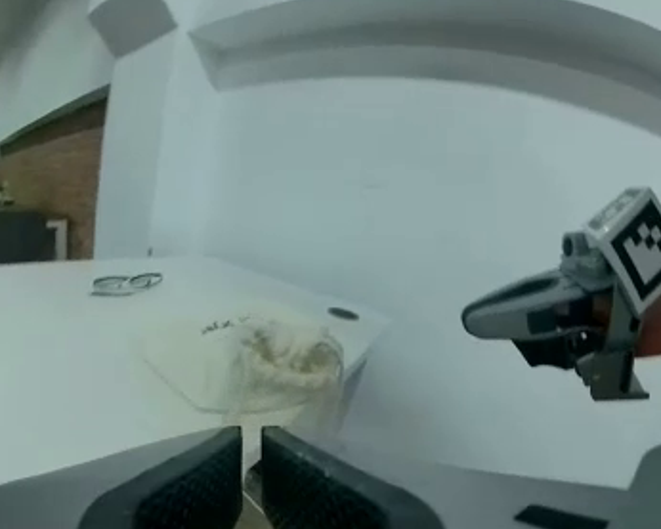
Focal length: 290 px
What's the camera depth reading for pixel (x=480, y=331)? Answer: 26.7 cm
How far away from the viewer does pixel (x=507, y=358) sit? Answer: 66.2 cm
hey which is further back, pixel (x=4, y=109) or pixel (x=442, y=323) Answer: pixel (x=4, y=109)
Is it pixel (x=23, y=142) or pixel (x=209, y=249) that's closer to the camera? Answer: pixel (x=209, y=249)
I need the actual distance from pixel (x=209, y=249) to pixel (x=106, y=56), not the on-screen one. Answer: 120.0 cm
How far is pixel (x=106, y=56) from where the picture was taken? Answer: 99.4 cm
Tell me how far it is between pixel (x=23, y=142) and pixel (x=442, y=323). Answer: 380.8 cm
